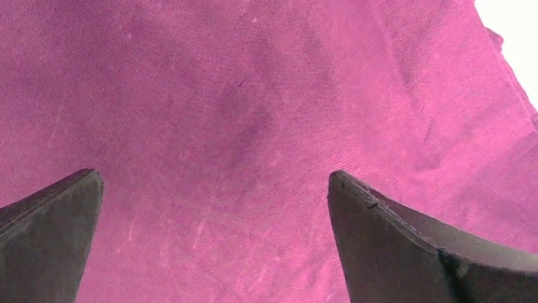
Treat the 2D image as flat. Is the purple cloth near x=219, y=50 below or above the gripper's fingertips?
above

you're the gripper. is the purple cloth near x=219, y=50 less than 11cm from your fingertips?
yes

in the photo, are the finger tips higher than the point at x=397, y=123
no

